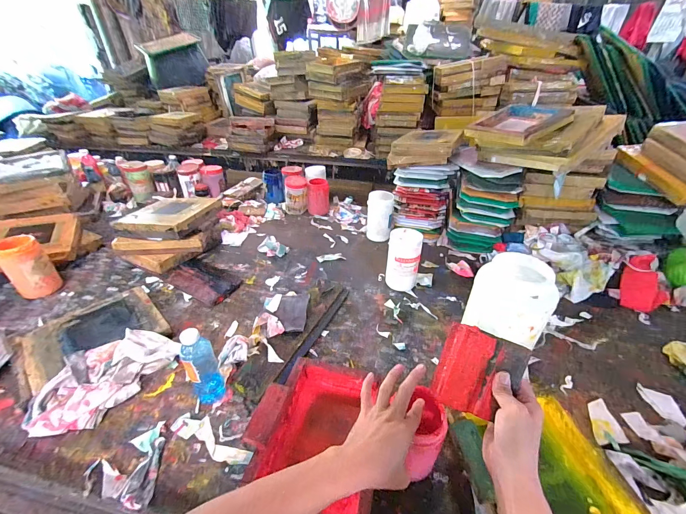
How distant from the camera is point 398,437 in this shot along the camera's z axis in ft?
1.32

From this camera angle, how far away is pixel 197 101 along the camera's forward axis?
232.7cm

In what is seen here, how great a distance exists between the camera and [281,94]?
6.954 feet

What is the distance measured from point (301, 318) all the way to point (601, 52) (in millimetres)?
1991

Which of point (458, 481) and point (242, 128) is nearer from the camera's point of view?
point (458, 481)

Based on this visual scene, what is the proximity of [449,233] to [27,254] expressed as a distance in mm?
1342

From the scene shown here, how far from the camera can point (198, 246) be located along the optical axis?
3.297ft

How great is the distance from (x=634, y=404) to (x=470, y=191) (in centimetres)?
69.7

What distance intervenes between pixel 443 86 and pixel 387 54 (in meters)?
0.52

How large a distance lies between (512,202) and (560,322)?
0.41 metres

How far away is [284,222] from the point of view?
4.319 ft

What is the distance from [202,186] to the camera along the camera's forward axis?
1429 millimetres

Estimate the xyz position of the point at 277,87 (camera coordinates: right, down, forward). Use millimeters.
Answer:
(-458, -1185, 2105)

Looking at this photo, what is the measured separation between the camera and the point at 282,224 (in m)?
1.30

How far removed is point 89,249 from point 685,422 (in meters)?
1.75

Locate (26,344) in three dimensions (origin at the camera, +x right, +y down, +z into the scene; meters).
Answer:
(-0.754, 0.208, 0.719)

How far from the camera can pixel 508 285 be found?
24.98 inches

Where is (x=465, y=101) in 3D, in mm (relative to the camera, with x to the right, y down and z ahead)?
(722, -916, 1770)

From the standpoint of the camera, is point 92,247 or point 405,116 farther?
point 405,116

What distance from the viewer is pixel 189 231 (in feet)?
3.24

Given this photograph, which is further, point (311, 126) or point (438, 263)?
point (311, 126)

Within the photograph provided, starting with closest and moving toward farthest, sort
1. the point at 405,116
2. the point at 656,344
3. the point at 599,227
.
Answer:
the point at 656,344 → the point at 599,227 → the point at 405,116

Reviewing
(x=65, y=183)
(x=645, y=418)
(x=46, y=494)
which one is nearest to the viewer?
(x=46, y=494)
